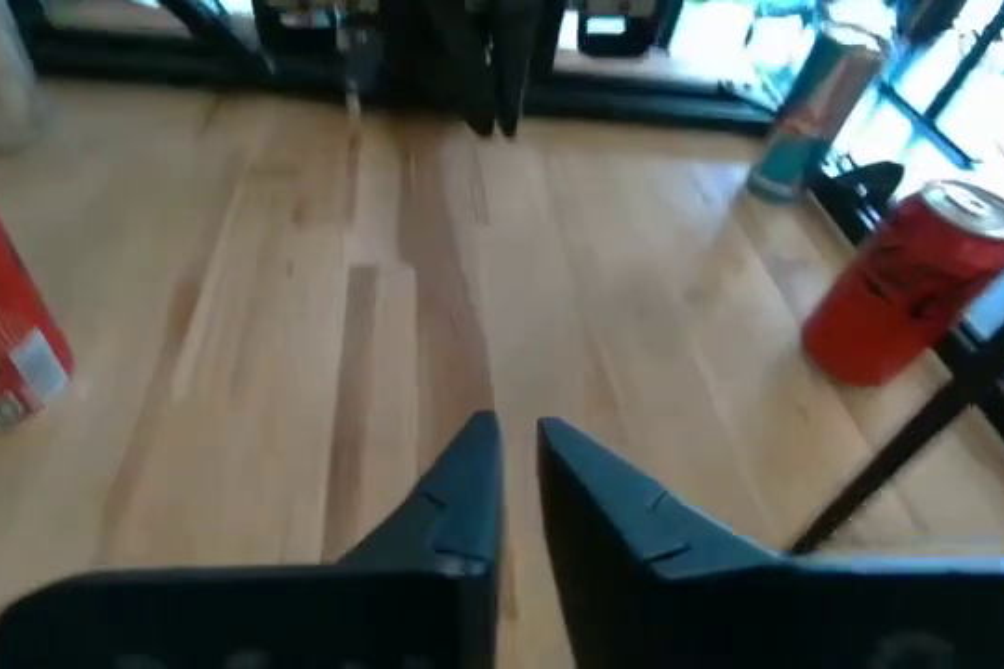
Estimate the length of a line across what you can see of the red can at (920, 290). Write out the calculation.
Actual size ≈ 6.3 cm
Edges: (869, 240), (953, 322)
Apparent size = √((953 − 869)² + (322 − 240)²) = 117 px
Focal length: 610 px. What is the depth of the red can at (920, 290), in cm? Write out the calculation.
Distance from the camera = focal length × actual size ÷ apparent size = 610 × 6.3 ÷ 117 = 32.8 cm
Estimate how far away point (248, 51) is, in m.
0.523
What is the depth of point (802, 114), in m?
0.475
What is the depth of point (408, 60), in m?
0.546
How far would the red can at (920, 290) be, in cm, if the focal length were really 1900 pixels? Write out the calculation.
Distance from the camera = focal length × actual size ÷ apparent size = 1900 × 6.3 ÷ 117 = 102.3 cm
